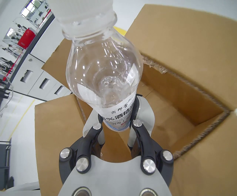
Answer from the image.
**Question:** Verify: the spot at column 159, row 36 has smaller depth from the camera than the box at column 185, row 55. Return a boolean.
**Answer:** false

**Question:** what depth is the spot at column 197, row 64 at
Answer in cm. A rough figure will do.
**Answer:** about 14 cm

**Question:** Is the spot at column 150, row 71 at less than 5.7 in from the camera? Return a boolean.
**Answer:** false

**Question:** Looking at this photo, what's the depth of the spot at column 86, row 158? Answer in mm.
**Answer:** about 61 mm

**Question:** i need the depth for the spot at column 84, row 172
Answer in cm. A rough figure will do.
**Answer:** about 6 cm

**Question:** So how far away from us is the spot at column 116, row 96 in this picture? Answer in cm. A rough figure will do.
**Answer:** about 6 cm

